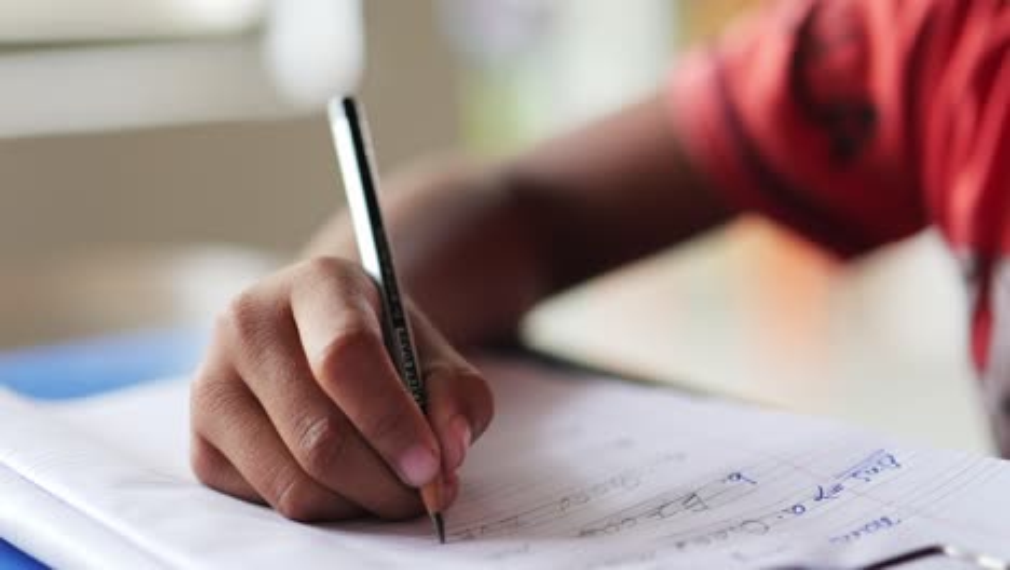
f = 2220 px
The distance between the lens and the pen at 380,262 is 69.0cm.
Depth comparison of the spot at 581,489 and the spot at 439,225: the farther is the spot at 439,225.
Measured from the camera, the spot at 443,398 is 66.2cm away.
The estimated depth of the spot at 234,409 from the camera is 67.3cm.
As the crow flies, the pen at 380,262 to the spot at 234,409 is 6.5cm.
